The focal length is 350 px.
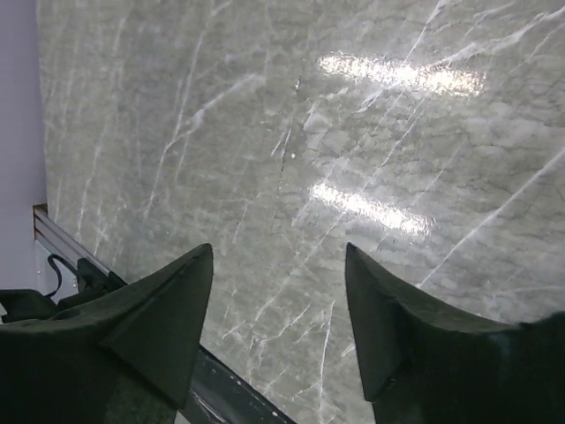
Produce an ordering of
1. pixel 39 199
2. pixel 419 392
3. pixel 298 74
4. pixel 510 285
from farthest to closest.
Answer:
pixel 39 199
pixel 298 74
pixel 510 285
pixel 419 392

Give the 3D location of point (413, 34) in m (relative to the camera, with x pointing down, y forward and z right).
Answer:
(-0.112, 0.219, 0.079)

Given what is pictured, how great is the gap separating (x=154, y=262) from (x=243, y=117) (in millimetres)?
240

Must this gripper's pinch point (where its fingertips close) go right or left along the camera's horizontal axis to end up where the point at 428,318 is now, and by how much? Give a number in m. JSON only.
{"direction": "right", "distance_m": 0.034}

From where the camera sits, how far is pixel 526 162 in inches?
7.70

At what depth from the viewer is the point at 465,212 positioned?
21.9 cm

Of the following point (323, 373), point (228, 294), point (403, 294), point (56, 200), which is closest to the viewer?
point (403, 294)

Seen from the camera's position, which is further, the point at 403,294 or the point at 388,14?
the point at 388,14

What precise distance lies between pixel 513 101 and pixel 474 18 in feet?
0.17

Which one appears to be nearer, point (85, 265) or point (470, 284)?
point (470, 284)

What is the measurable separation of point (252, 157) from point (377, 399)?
0.25m

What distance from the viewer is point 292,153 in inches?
11.37

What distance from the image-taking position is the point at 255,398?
14.61 inches

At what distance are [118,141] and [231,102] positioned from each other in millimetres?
210

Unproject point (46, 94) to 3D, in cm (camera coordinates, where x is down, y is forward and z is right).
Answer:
(-18.6, 55.0, -39.0)

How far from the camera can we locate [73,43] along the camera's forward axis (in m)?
0.47

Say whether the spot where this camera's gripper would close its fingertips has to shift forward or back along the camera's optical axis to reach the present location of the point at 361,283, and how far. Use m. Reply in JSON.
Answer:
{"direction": "back", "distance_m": 0.036}

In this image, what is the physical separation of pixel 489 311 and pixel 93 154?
51.2cm

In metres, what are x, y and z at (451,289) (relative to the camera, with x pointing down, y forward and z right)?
(0.053, 0.232, 0.109)

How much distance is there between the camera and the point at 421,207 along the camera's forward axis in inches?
9.24

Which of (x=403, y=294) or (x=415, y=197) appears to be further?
(x=415, y=197)

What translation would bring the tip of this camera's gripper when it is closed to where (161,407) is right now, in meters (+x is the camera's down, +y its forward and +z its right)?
(0.035, -0.057, -0.029)

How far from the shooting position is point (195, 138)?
356mm

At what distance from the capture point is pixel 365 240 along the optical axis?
26.4cm

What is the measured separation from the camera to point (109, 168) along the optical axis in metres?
0.47

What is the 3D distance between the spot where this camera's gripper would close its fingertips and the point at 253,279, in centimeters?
20.2

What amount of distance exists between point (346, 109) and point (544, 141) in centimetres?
12.4
